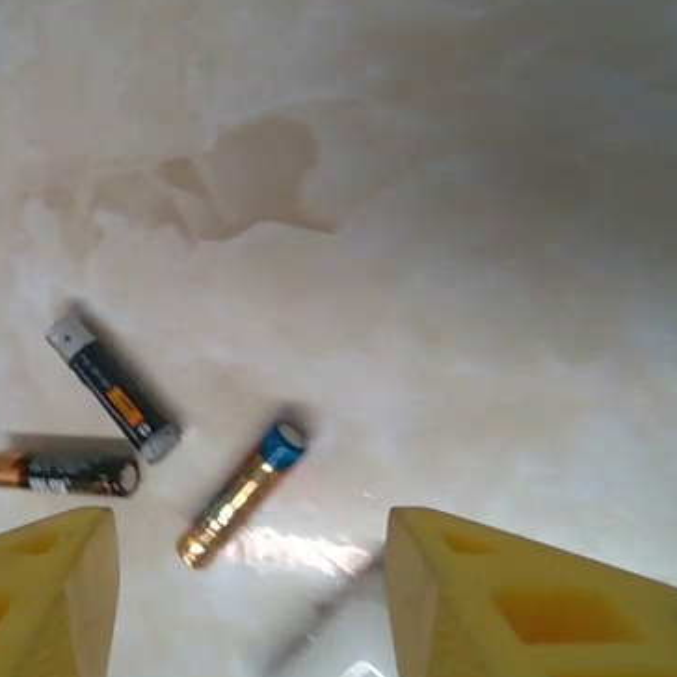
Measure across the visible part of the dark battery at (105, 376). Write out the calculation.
True size ≈ 4.3 cm
Edges: (60, 322), (167, 450)
Apparent size = √((167 − 60)² + (450 − 322)²) = 167 px
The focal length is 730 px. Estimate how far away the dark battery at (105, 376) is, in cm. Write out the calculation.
Depth = focal length × true size ÷ apparent size = 730 × 4.3 ÷ 167 = 18.8 cm
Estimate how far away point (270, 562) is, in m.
0.176
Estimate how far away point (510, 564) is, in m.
0.073
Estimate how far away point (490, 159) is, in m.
0.147
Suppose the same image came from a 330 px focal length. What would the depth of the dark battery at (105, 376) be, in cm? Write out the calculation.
Depth = focal length × true size ÷ apparent size = 330 × 4.3 ÷ 167 = 8.5 cm
